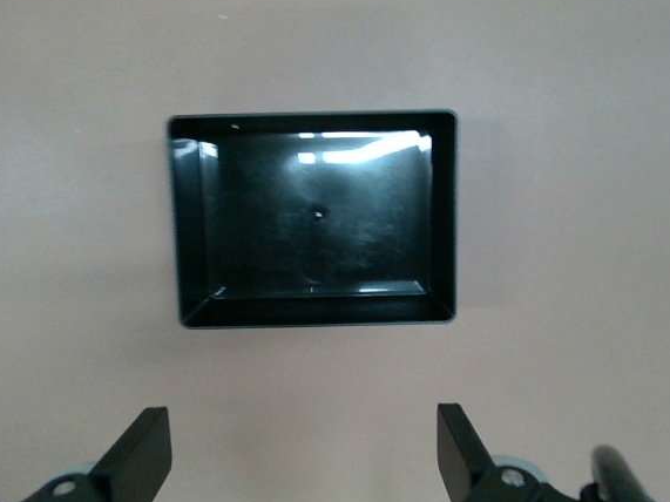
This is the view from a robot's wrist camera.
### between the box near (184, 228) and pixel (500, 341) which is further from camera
pixel (500, 341)

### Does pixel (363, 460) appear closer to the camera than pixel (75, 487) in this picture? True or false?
false

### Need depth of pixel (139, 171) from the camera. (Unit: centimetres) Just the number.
60

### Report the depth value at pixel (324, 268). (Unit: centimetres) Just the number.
62

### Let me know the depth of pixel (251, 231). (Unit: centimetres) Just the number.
61

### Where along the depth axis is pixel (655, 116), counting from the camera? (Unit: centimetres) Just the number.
59

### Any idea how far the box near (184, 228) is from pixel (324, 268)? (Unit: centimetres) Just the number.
19

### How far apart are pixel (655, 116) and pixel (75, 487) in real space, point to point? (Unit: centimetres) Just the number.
72

